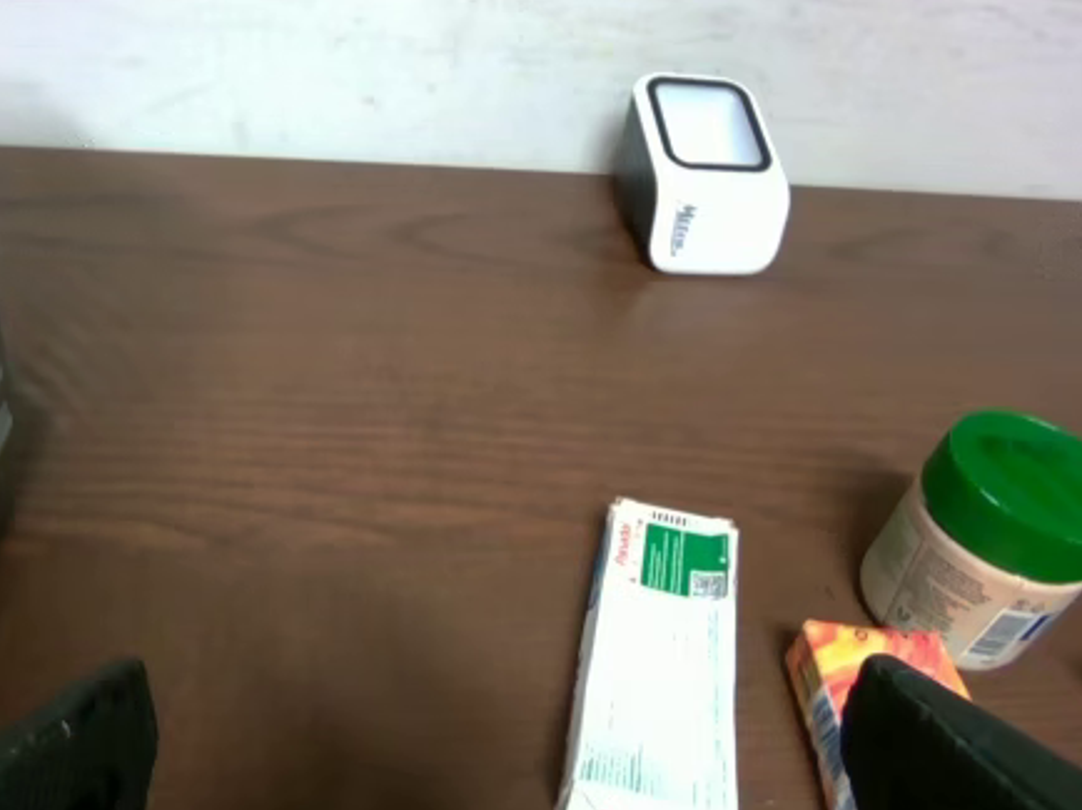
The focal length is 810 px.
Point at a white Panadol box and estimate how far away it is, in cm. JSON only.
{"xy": [651, 756], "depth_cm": 25.6}
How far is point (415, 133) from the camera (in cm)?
59.2
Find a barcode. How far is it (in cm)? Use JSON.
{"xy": [1010, 621], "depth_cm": 28.8}
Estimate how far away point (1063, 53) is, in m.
0.609
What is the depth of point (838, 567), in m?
0.354
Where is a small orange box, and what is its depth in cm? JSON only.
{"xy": [833, 646], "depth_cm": 28.7}
